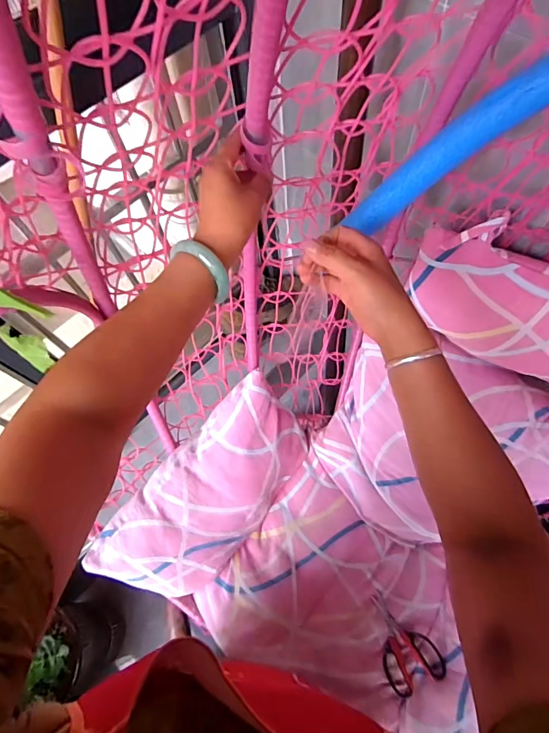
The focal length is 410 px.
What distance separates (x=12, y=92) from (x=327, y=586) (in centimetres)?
83.8

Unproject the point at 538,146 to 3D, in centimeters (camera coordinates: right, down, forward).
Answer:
(27.1, -22.6, 42.5)

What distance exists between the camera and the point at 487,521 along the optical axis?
1.095 feet

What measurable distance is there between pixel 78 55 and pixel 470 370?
67.2cm

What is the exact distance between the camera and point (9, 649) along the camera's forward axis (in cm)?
18.3

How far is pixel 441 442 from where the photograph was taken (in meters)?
0.361

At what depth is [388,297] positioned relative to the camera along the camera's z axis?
36.8cm

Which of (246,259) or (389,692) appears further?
(389,692)

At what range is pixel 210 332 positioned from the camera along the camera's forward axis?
0.718m

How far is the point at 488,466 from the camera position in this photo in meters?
0.347

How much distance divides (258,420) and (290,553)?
0.872ft

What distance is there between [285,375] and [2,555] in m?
0.657

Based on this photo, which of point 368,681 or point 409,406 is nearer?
point 409,406

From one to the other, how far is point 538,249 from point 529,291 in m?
0.084

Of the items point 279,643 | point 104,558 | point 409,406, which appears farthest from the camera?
point 279,643

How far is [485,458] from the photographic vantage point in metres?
0.351

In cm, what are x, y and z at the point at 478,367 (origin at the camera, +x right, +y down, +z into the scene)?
(34.2, 0.1, 69.5)

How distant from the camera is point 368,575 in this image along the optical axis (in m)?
0.797

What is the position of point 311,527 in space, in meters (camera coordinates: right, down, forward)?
(0.072, 0.313, 0.807)

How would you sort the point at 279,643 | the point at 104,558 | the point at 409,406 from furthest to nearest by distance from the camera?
1. the point at 279,643
2. the point at 104,558
3. the point at 409,406

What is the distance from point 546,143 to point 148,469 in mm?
736

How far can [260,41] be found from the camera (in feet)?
0.936

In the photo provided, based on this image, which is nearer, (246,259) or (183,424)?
(246,259)
